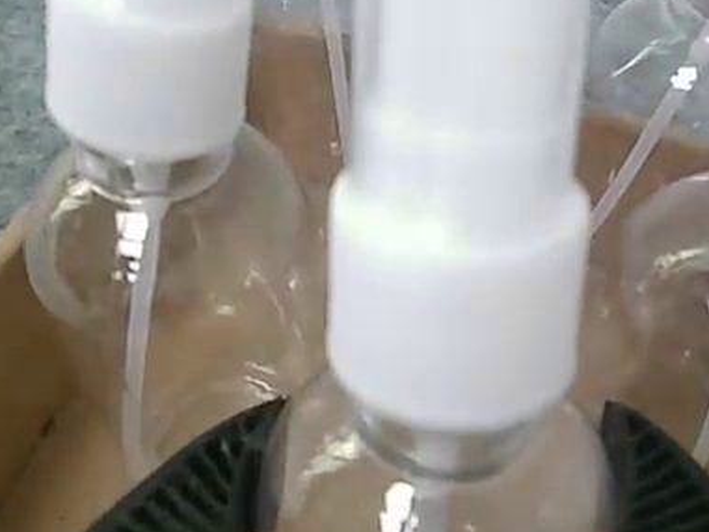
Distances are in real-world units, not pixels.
If I drew a straight line from the spot at (222, 503) to the spot at (201, 15), how long would it be?

2.1 inches

If I drew a straight line from the spot at (492, 445) to the spot at (432, 274), how long would it be?

0.9 inches

If I drew a straight line from the spot at (332, 17) to the spot at (196, 328), how long would it be?

2.6 inches

